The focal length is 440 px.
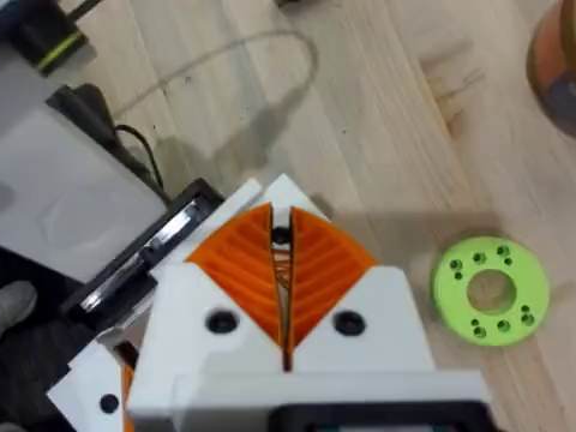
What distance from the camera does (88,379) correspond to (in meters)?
0.231

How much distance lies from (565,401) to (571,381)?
18mm

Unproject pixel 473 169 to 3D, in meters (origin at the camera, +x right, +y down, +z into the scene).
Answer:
(0.160, -0.040, 0.384)

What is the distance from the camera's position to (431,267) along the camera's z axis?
38.7 cm

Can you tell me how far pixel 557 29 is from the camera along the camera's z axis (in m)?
0.311

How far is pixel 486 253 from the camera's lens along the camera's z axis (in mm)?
363

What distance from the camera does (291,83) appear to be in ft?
1.324

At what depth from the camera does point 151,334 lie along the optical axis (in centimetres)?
11.3

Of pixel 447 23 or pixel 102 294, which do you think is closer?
pixel 102 294

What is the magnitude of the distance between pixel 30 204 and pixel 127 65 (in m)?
0.294

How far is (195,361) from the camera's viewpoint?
0.347ft

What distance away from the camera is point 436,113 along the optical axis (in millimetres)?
388

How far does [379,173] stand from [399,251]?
7.1 centimetres

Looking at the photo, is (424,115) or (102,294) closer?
(102,294)

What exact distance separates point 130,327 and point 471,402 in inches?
8.16

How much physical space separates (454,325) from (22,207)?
0.324 meters

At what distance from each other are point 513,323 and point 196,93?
34.1cm

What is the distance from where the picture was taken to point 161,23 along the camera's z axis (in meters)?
0.420

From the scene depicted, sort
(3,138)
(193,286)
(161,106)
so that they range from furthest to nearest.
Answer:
(161,106)
(3,138)
(193,286)

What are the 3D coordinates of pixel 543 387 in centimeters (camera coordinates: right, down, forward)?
(21.3, 14.3, 37.6)

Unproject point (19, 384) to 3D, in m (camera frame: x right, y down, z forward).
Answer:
(-0.918, 0.578, 1.478)

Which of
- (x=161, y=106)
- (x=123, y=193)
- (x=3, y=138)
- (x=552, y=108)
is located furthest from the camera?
(x=161, y=106)

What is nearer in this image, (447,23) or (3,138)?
(3,138)
